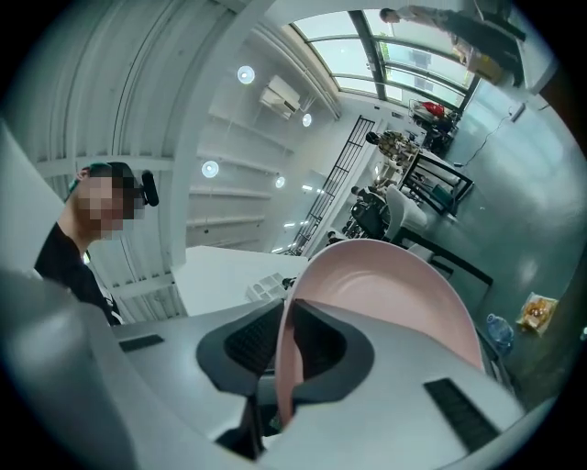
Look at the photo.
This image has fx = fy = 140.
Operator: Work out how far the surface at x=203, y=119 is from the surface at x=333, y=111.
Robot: approximately 554 cm
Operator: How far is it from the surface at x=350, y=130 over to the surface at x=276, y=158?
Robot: approximately 318 cm
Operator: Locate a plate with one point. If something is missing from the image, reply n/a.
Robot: x=384, y=285
